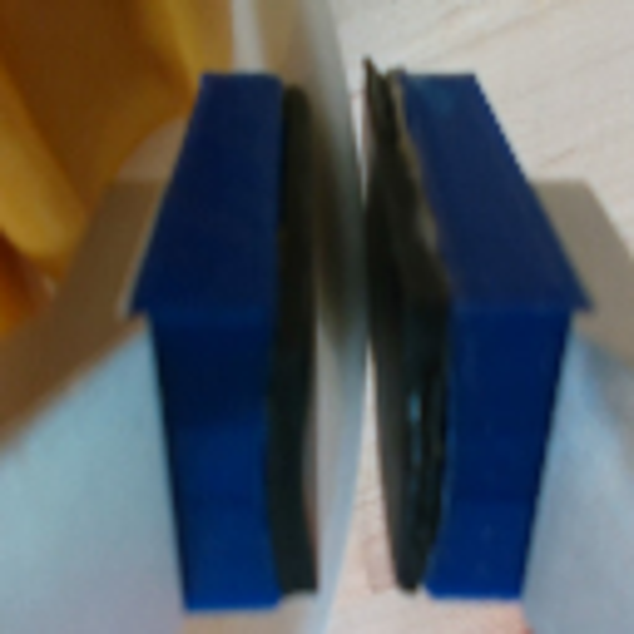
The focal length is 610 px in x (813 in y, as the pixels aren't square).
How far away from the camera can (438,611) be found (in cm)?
18.8
